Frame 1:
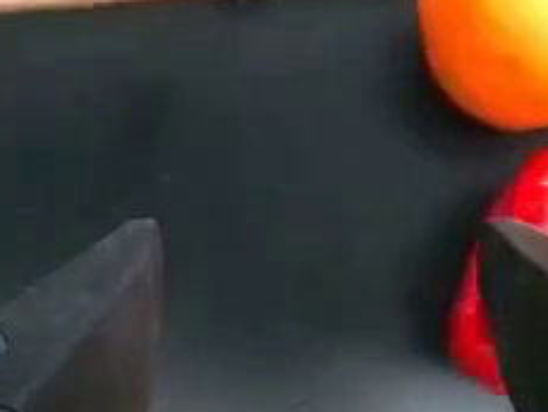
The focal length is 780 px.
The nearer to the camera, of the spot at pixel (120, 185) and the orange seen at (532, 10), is the orange seen at (532, 10).
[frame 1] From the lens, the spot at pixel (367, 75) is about 12.0 inches away.
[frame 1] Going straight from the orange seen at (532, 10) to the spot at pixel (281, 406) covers 6.3 inches.
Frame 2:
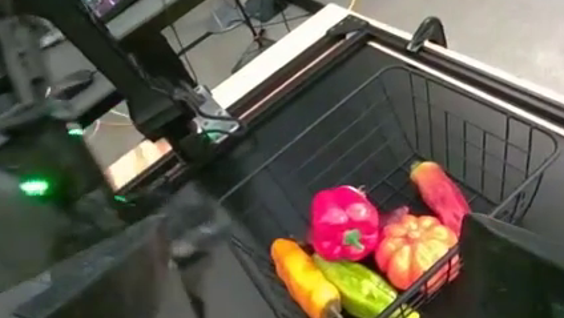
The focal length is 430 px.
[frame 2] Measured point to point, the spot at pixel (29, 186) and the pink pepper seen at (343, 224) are 11.5 inches apart.
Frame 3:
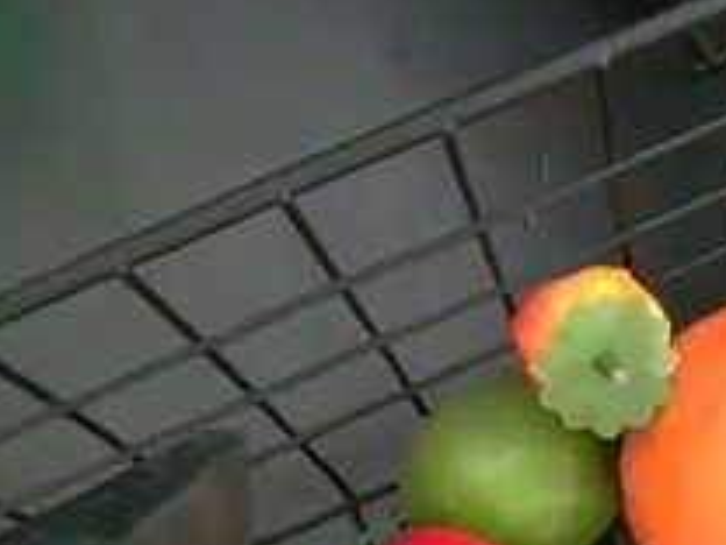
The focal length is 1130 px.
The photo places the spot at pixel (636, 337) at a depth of 9.1 inches.
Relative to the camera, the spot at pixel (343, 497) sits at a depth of 11.9 inches.
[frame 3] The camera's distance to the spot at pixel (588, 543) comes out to 10.1 inches.
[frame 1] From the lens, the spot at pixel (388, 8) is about 12.2 inches away.
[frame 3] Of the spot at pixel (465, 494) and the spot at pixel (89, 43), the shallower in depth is the spot at pixel (465, 494).
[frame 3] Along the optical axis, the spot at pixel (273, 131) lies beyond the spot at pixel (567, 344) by 4.1 inches.
